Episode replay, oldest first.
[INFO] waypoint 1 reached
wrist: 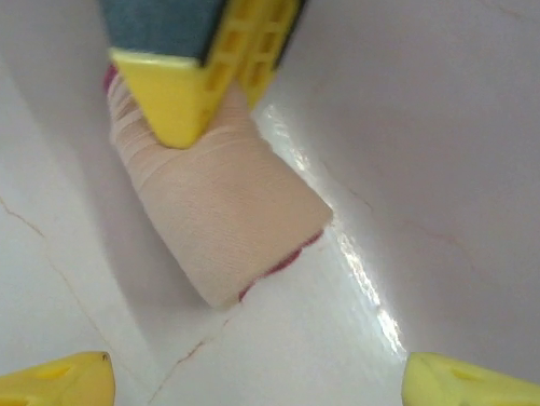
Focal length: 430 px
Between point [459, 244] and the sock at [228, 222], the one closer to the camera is the sock at [228, 222].
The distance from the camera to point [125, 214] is 0.179m.
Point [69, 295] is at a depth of 0.165m.
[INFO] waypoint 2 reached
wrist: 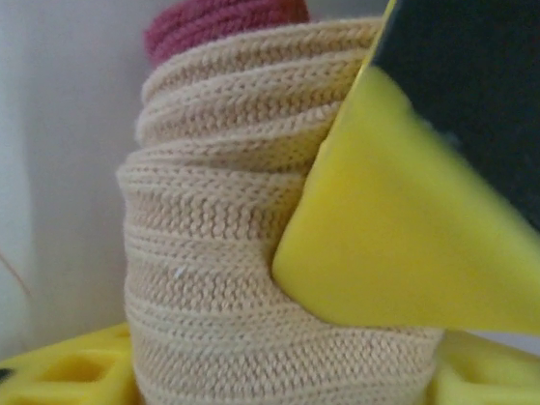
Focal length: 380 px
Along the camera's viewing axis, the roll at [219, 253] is 0.053m out.
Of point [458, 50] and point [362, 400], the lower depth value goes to point [458, 50].
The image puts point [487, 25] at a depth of 0.030m.
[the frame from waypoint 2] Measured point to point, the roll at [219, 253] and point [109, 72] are 0.048m apart.
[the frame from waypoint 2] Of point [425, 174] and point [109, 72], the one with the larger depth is point [109, 72].
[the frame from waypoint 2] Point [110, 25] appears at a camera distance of 0.074m.
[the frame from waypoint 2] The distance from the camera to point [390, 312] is 0.051m.
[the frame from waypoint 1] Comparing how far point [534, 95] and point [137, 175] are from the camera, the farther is point [534, 95].
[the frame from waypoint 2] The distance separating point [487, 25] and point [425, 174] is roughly 0.013m.
